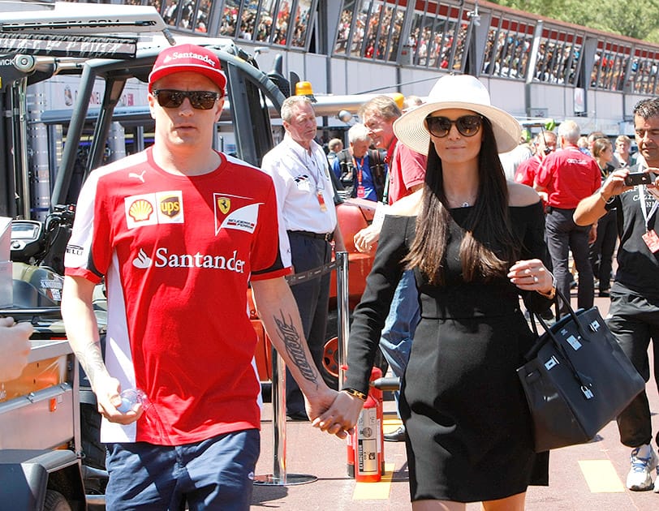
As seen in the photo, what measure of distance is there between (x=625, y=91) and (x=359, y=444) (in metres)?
68.2

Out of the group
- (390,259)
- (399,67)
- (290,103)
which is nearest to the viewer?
(390,259)

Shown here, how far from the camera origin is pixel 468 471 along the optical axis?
3797mm

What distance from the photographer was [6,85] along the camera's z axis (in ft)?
24.0

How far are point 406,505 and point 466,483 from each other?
8.14 ft

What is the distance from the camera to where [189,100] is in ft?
11.5

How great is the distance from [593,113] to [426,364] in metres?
63.7

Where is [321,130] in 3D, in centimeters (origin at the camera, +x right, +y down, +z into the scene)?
(-23, -367, 3438)

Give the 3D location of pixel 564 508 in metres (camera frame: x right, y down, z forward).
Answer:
(1.24, 1.33, 6.17)

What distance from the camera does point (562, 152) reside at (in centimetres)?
1328

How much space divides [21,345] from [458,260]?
4.90ft

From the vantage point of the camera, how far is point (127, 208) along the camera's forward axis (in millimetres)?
3424

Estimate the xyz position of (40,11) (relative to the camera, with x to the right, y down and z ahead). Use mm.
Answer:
(-1921, -1620, 7758)

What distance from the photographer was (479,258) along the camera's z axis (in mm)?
3816

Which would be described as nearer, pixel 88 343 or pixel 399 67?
pixel 88 343

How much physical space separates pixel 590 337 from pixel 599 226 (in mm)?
12796

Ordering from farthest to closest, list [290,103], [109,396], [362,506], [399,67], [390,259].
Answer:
[399,67] → [290,103] → [362,506] → [390,259] → [109,396]

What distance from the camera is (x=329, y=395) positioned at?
379 centimetres

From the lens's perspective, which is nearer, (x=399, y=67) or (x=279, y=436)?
(x=279, y=436)

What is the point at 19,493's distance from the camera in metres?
3.63

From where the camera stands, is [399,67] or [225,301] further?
[399,67]

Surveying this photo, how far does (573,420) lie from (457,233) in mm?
719

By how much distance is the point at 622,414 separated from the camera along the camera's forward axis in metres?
6.40
